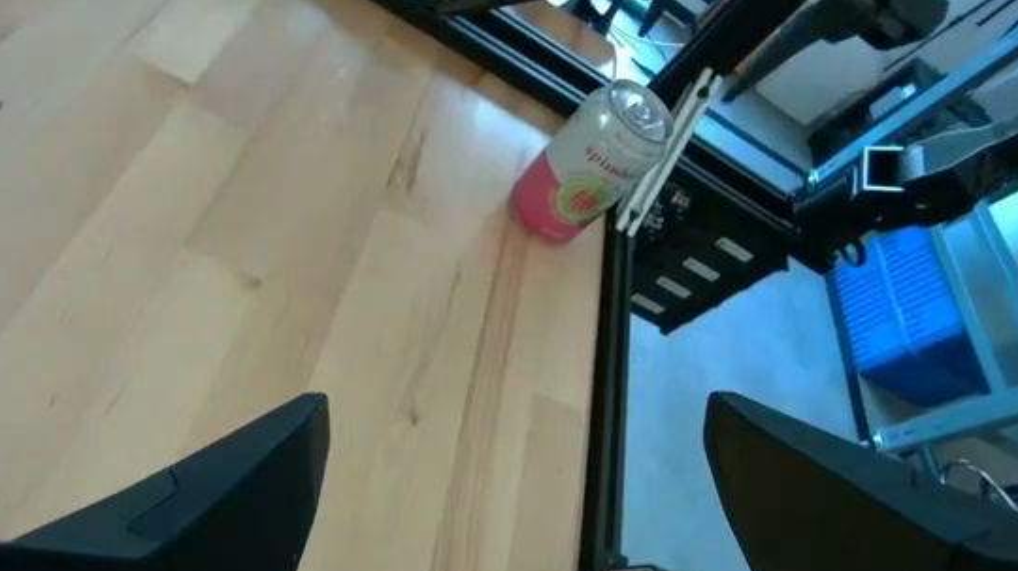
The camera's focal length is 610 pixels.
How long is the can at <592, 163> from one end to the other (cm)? about 13.0 cm
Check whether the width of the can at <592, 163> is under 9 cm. yes
